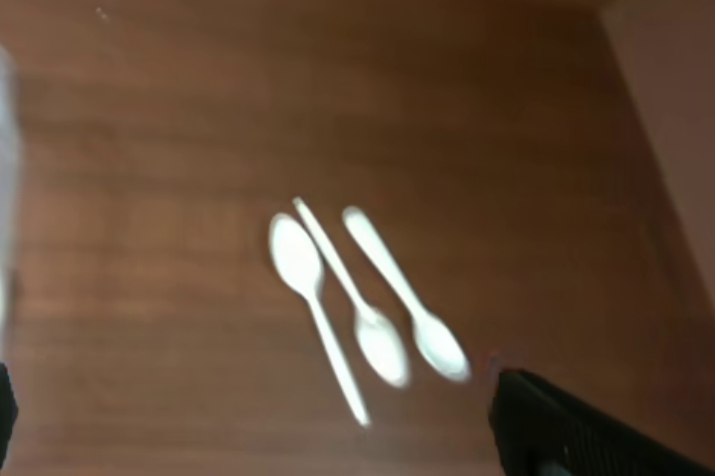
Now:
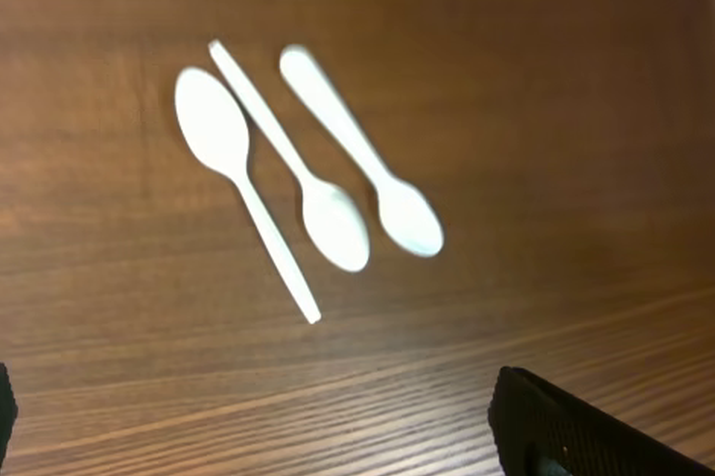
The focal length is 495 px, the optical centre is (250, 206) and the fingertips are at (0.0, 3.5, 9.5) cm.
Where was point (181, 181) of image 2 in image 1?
[268, 295]
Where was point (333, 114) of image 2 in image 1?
[382, 259]
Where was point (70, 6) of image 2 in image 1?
[203, 167]
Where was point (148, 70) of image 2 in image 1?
[251, 214]
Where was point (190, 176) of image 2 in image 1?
[274, 292]
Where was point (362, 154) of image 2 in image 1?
[403, 291]
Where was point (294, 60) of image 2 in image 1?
[353, 217]
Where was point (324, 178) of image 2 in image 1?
[374, 307]
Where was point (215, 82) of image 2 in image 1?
[298, 226]
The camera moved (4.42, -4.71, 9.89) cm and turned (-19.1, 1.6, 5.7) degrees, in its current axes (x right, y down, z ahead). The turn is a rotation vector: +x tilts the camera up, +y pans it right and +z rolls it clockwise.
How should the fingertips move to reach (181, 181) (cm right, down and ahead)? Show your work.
Match in image 1: (268, 295)
Lens distortion: small
Corrected for the turn = (268, 295) rotated by (19.1, -1.6, -5.7) degrees = (254, 127)
Shift in x = 254 - 181 = 73 px
Pixels from centre = 254 - 250 = 4 px
Depth = (focal length * move right - pixels from centre * move ahead) / shift = (495 * 4.42 - 4 * 9.89) / 73 = (2187.9 - 39.56) / 73 = 2148.34 / 73 = 29.4 cm
Right of the camera = (x - centre x) * depth / focal length = (181 - 250) * 29.4 / 495 = -4.1 cm
Down from the camera = (y - centre y) * depth / focal length = (181 - 206) * 29.4 / 495 = -1.5 cm
Offset = (right, down, depth) - fingertips = (-4.1, -1.5, 29.4) - (0.0, 3.5, 9.5) = (-4.1, -5.0, 19.9) cm
Between the fingers? no
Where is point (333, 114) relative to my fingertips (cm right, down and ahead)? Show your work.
Match in image 1: (382, 259)
Lens distortion: small
Corrected for the turn = (382, 259) rotated by (19.1, -1.6, -5.7) degrees = (367, 79)
Shift in y = 79 - 114 = -35 px
Pixels from centre = 79 - 206 = -127 px
Depth = (focal length * move down - pixels from centre * move ahead) / shift = (495 * (-4.71) - (-127) * 9.89) / (-35) = (-2331.45 - (-1256.03)) / (-35) = -1075.42 / (-35) = 30.7 cm
Right of the camera = (x - centre x) * depth / focal length = (333 - 250) * 30.7 / 495 = 5.1 cm
Down from the camera = (y - centre y) * depth / focal length = (114 - 206) * 30.7 / 495 = -5.7 cm
Offset = (right, down, depth) - fingertips = (5.1, -5.7, 30.7) - (0.0, 3.5, 9.5) = (5.1, -9.2, 21.2) cm
Between the fingers? no
